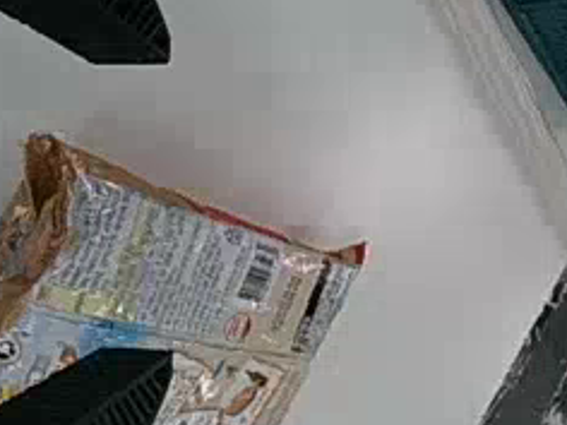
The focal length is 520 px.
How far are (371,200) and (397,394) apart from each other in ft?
0.601

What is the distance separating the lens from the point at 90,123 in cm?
29.2

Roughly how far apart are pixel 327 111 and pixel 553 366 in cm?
215.0

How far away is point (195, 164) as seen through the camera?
326 millimetres

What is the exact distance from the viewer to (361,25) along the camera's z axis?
37.1 centimetres

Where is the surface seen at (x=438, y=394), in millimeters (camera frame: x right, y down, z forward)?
(149, 177, 488)

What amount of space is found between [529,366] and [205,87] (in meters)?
2.052

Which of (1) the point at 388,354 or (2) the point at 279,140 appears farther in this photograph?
(1) the point at 388,354

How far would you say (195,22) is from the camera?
1.019 feet

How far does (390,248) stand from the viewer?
422 millimetres

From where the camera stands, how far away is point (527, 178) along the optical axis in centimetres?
50.3

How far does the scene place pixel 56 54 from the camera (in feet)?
0.915

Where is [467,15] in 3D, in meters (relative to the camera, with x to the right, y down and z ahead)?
(0.146, -0.157, 0.395)

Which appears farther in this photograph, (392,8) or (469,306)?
(469,306)

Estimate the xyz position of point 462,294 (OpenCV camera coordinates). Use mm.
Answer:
(171, 79, 481)

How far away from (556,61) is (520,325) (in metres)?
0.283

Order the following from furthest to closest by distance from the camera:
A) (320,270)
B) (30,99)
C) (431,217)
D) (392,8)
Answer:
1. (431,217)
2. (392,8)
3. (320,270)
4. (30,99)

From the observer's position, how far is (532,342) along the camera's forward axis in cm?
193.8

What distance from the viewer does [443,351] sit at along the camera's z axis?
48.0cm

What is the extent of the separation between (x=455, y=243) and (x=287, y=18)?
251mm

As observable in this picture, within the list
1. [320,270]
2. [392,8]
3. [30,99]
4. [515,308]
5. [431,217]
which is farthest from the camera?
[515,308]

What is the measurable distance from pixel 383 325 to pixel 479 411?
0.640 feet

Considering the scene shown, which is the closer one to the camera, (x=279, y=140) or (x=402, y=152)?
(x=279, y=140)
